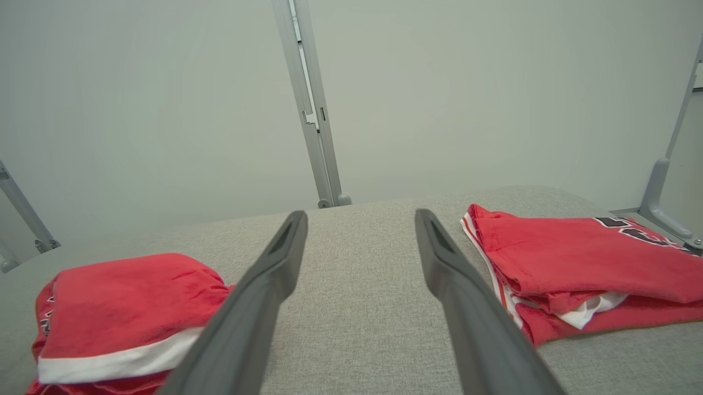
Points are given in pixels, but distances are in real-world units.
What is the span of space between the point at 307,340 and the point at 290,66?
0.641 m

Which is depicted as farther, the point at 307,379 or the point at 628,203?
the point at 628,203

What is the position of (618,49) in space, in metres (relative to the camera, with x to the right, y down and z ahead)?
(0.654, -0.360, 0.628)

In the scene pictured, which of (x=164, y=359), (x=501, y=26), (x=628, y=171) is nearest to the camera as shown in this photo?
(x=164, y=359)

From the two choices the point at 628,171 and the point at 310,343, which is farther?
the point at 628,171

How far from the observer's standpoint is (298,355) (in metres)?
0.229

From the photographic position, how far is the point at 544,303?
8.42 inches

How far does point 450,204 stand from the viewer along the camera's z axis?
1.424ft

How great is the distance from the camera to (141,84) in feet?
2.278

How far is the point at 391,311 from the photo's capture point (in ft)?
0.836

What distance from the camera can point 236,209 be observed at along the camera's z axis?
843mm

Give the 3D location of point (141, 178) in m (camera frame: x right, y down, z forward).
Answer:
(-0.631, -0.056, 0.804)

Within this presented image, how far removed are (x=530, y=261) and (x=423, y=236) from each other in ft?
0.699

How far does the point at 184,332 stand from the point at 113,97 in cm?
81.9

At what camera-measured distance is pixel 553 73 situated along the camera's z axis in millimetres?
660

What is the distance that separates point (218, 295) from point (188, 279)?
32mm

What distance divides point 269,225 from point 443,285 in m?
0.409

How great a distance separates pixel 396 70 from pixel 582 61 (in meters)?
0.456

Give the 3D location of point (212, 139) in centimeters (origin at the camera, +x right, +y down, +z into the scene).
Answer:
(-38.8, -15.9, 75.4)

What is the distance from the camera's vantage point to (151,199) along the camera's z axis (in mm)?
834

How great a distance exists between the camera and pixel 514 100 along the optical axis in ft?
2.265

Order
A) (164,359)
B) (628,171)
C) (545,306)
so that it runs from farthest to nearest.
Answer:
(628,171) → (545,306) → (164,359)

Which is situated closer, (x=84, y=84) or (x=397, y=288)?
(x=397, y=288)
